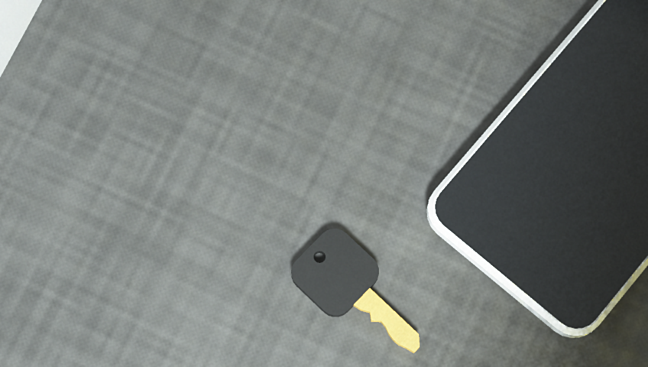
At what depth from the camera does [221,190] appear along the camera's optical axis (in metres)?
0.497

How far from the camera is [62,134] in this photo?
19.72 inches

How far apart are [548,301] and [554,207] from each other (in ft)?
0.103

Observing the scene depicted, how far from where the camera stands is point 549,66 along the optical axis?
501 mm

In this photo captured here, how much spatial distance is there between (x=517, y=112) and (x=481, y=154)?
0.019 metres

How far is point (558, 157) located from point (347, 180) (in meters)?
0.070

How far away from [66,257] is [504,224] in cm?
14.4

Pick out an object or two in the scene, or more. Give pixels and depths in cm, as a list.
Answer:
- key [348, 284]: 48.7 cm

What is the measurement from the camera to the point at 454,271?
492mm

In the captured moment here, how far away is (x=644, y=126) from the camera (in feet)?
1.630

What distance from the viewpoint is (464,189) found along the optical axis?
0.491 meters

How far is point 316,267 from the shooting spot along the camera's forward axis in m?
0.488

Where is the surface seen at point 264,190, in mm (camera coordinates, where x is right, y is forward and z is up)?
(-20, 498, -2)

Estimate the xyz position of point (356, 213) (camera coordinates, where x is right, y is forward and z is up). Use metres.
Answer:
(0.011, 0.496, -0.010)

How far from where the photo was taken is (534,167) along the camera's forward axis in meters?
0.493
